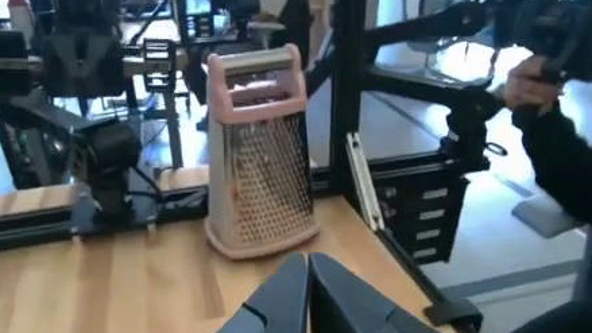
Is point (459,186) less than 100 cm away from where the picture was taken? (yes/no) yes
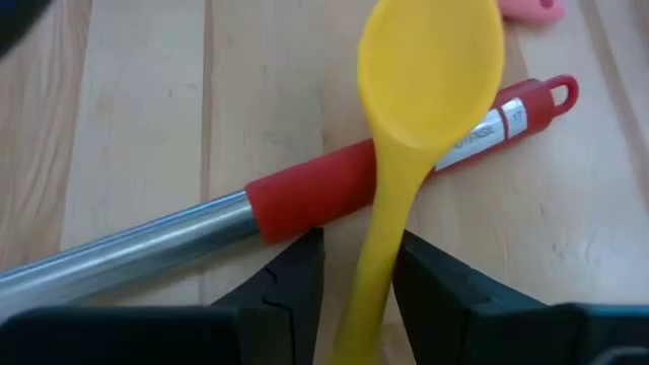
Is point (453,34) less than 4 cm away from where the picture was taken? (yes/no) no
